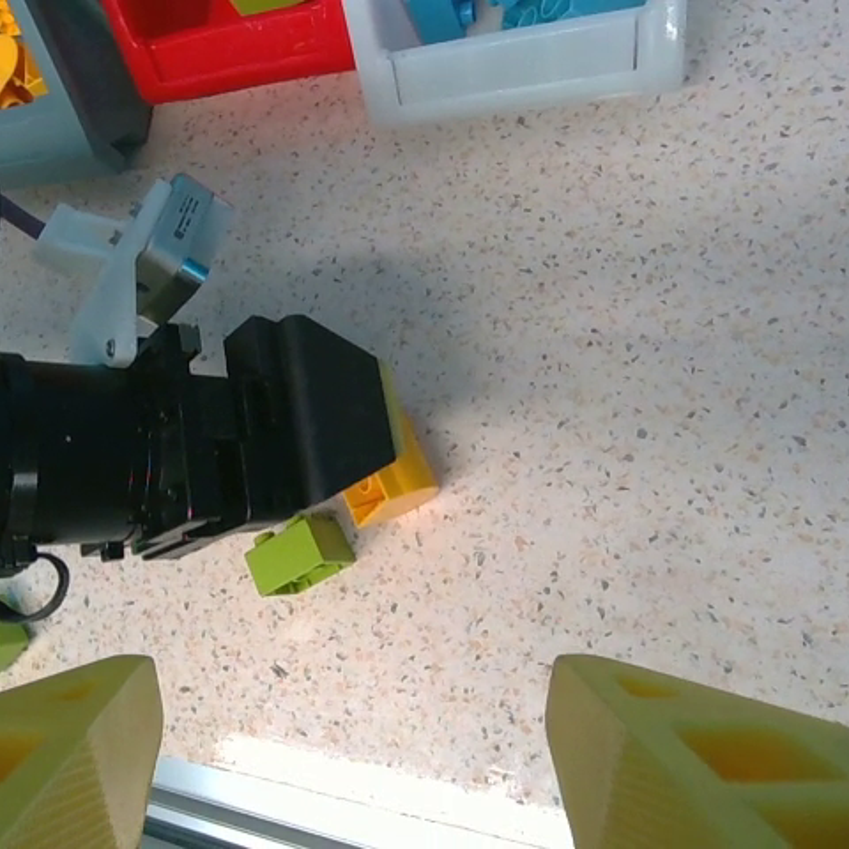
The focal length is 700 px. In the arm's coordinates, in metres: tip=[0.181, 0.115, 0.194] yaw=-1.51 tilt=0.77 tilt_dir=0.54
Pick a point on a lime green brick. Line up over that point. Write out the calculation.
Lime green brick: pixel (301, 556)
Going straight down, the gripper lands at: (551, 615)
Gap right in the image ≈ -0.089 m
Gap up in the image ≈ 0.022 m
Image right, in the arm's axes = (cos(yaw), sin(yaw)) = (cos(-1.51), sin(-1.51)) = (0.061, -0.998)
Image up, in the arm's axes = (-sin(yaw), cos(yaw)) = (0.998, 0.061)
Move = gap right · image right + gap up · image up = -0.089 · (0.061, -0.998) + 0.022 · (0.998, 0.061) = (0.017, 0.090) m
New position = tip + move = (0.181, 0.115) + (0.017, 0.090) = (0.198, 0.205) m
Length of the move = √(0.017² + 0.090²) = 0.092 m
Lined up before moving (within 0.02 m)? 0.092 ≥ 0.02, so no
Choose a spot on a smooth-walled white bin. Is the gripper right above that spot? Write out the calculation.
Smooth-walled white bin: pixel (612, 53)
Going straight down, the gripper lands at: (551, 615)
Gap right in the image ≈ 0.041 m
Gap up in the image ≈ 0.197 m
Image right, in the arm's axes = (cos(yaw), sin(yaw)) = (cos(-1.51), sin(-1.51)) = (0.061, -0.998)
Image up, in the arm's axes = (-sin(yaw), cos(yaw)) = (0.998, 0.061)
Move = gap right · image right + gap up · image up = 0.041 · (0.061, -0.998) + 0.197 · (0.998, 0.061) = (0.199, -0.029) m
New position = tip + move = (0.181, 0.115) + (0.199, -0.029) = (0.380, 0.086) m
Length of the move = √(0.199² + (-0.029)²) = 0.201 m
Lined up (within 0.02 m)? 0.201 ≥ 0.02, so no
